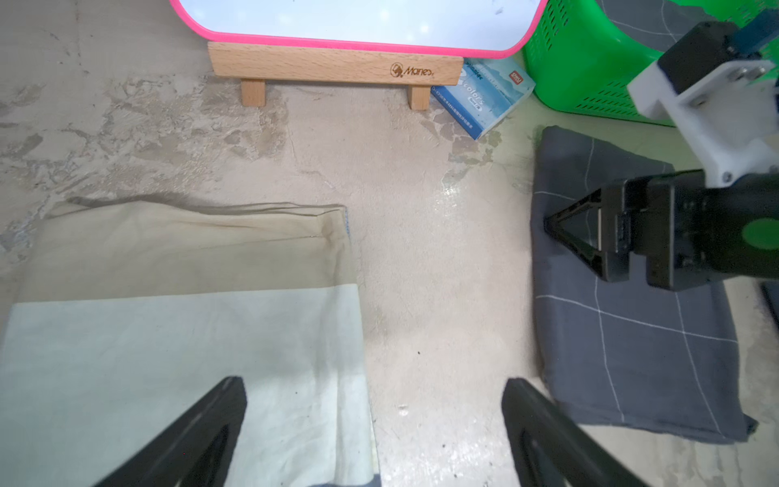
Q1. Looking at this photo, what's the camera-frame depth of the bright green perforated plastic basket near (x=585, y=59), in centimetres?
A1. 23.8 centimetres

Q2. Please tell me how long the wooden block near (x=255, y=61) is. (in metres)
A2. 0.187 metres

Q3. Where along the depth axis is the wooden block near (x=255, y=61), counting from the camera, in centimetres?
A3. 19.7 centimetres

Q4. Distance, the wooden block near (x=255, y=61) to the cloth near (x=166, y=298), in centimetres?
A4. 16.8 centimetres

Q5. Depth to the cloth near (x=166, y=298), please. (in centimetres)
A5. 18.7 centimetres

